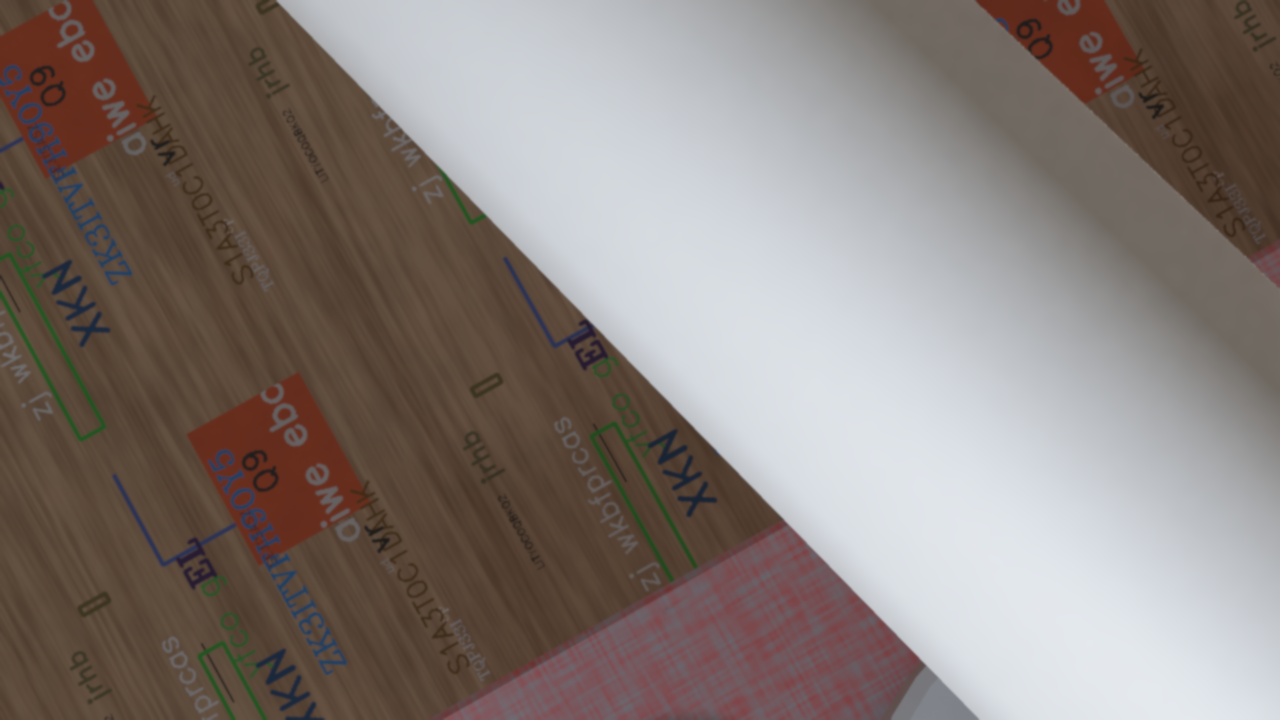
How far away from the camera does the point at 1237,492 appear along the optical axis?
45.4 centimetres

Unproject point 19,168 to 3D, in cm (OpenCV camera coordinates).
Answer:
(-32.5, -10.0, 173.3)

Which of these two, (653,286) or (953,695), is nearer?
(653,286)

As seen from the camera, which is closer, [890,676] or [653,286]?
[653,286]

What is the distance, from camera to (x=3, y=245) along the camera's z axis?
1730 millimetres

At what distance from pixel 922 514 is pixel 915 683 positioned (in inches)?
14.76

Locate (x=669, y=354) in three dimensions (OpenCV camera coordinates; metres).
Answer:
(0.004, -0.001, 0.491)

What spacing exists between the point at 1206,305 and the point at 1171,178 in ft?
4.217

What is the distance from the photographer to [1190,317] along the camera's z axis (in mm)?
466

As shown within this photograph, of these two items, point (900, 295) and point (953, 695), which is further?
point (953, 695)

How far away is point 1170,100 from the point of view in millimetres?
1738

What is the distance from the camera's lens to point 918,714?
0.833 meters

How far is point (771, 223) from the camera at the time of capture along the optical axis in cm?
47.3

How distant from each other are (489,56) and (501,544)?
1234 mm

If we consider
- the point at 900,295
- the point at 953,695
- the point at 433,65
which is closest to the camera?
the point at 900,295

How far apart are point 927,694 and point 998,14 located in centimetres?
95.4

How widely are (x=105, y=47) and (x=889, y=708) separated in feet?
3.213

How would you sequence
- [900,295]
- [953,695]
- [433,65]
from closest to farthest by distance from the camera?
1. [900,295]
2. [433,65]
3. [953,695]

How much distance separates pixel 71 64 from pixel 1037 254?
1.329m

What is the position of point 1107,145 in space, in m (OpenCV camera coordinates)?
(0.069, -0.031, 0.486)

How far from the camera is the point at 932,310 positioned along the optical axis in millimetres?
465

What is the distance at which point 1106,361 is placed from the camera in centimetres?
46.0

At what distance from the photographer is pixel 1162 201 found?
18.97 inches
